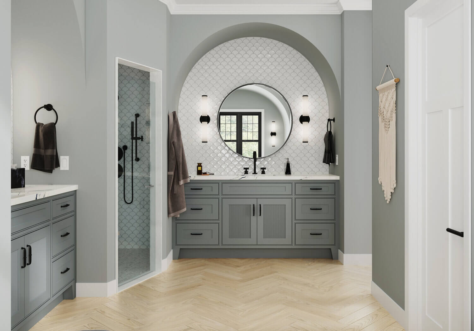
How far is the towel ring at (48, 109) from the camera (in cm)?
282.8
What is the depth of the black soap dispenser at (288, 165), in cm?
422.3
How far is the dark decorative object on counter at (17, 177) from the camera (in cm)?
251.0
